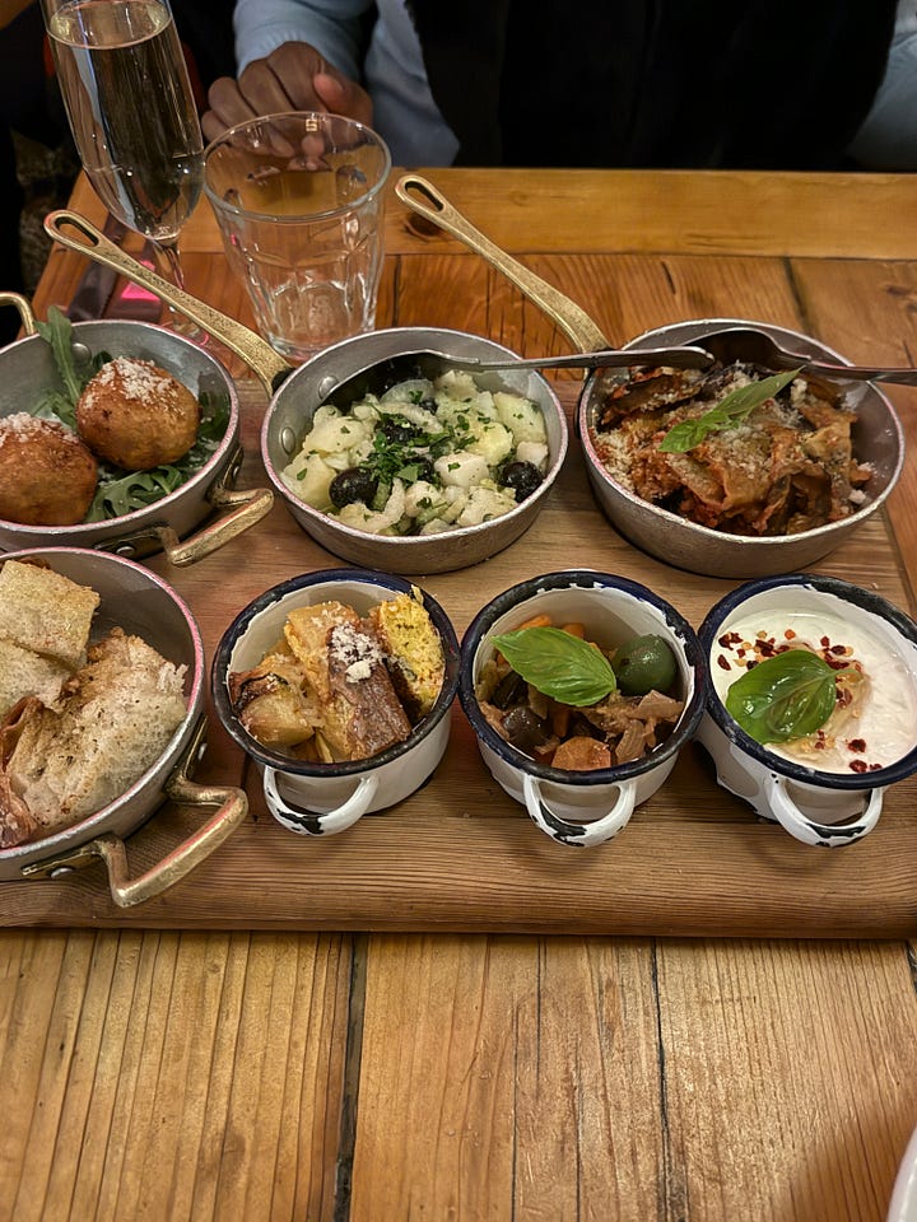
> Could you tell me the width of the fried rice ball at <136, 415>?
about 48 mm
